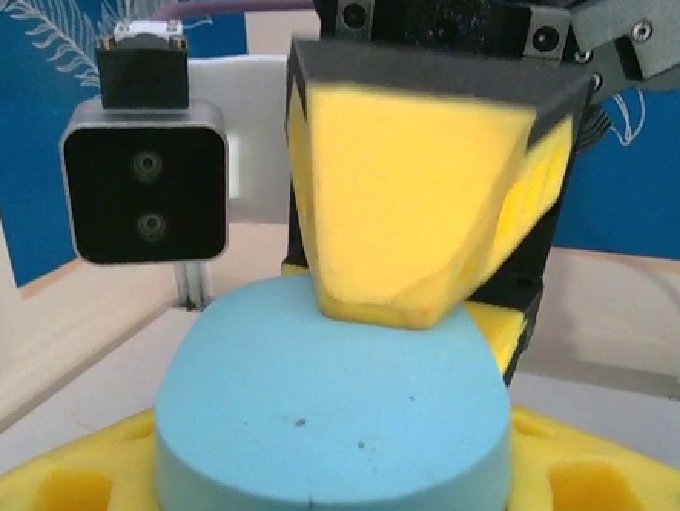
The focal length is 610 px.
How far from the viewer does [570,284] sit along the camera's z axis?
0.699m

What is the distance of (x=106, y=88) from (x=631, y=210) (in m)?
0.616

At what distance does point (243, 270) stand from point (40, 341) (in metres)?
0.293

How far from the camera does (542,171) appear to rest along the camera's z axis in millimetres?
98

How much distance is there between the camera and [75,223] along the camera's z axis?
157mm

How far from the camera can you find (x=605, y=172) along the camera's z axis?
2.095 ft

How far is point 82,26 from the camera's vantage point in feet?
2.212

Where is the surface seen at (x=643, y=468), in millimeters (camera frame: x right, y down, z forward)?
(38, 27, 78)

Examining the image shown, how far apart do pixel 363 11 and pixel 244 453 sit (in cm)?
11.4

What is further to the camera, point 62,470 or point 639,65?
point 639,65

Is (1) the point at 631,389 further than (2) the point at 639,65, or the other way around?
(1) the point at 631,389

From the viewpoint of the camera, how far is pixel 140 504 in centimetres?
7.1

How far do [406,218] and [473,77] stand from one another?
0.030 meters

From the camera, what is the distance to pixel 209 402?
69 millimetres

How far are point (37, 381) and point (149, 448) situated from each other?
69.4cm

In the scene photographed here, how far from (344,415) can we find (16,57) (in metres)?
0.668

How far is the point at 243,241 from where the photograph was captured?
0.866m

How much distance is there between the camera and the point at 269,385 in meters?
0.071

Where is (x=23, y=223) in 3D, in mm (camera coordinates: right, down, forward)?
(-341, -35, 639)

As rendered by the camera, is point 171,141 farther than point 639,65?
No

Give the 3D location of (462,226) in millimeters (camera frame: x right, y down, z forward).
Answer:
(16, -4, 80)

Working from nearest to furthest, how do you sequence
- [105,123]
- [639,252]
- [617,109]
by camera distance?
[105,123], [617,109], [639,252]

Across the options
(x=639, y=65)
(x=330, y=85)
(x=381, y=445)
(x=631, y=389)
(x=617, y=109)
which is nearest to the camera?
(x=381, y=445)
